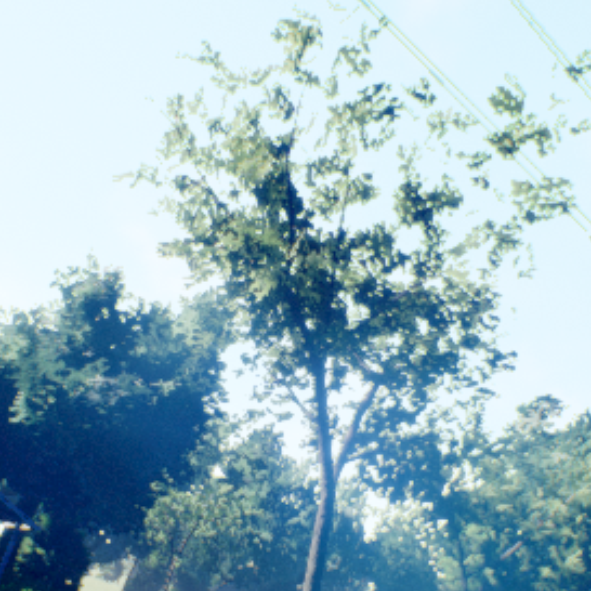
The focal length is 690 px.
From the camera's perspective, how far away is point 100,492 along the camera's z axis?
41.1 m

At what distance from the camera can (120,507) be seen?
40618 mm

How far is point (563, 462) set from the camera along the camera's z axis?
236 ft

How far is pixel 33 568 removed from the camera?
48276 mm

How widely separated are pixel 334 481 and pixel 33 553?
112ft

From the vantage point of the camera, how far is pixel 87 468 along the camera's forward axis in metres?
41.4

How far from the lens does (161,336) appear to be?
158 ft

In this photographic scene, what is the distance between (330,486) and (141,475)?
19470 mm

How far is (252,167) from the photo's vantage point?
2581 cm

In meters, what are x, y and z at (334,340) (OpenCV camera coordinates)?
(1.24, 1.63, 22.93)

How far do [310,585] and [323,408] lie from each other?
6.22 m

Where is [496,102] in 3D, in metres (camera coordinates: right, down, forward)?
(5.71, -5.35, 20.92)

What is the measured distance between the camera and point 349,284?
2617cm

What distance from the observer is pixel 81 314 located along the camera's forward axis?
48.2 meters

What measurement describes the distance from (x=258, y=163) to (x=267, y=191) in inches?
58.4

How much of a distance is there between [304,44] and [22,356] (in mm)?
33118

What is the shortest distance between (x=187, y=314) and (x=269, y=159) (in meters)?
21.9

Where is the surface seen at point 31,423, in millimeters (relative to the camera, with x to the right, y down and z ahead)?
(-15929, 7821, 40391)
